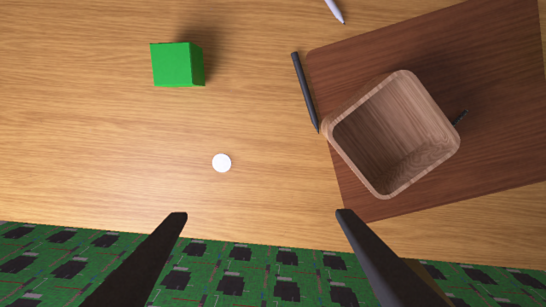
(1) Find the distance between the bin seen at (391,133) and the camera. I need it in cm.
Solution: ~32.3 cm.
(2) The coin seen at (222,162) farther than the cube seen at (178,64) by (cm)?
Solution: ~6.2 cm.
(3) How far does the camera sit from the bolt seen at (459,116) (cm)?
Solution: ~31.2 cm.
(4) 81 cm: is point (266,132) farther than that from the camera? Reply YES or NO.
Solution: NO.
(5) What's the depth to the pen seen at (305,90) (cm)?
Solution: ~31.4 cm.
